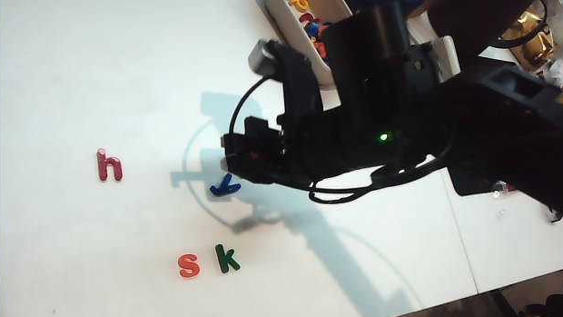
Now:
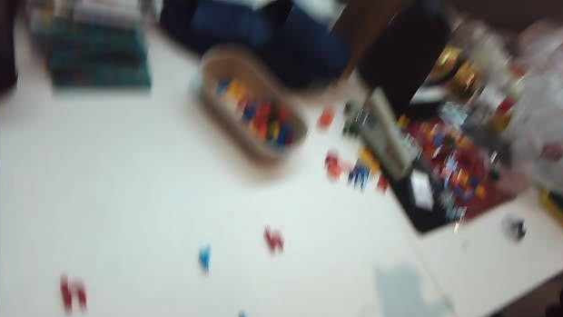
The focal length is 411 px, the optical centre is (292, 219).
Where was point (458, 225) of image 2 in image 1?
[498, 193]
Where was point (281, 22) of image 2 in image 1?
out of view
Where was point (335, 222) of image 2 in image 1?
hidden
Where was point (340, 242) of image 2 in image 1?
hidden
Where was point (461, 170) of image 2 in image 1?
hidden
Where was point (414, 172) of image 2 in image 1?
hidden
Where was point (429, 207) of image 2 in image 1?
hidden
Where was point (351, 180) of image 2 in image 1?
hidden
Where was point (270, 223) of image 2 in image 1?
hidden
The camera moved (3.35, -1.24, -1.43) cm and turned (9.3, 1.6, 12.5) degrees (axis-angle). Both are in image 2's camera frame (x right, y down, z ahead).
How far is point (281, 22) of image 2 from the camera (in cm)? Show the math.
Match in image 1: out of view, so can't triangulate
Estimated depth ≈ 67.7 cm
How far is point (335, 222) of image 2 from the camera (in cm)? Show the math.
Match in image 1: hidden, so can't triangulate
Estimated depth ≈ 64.7 cm
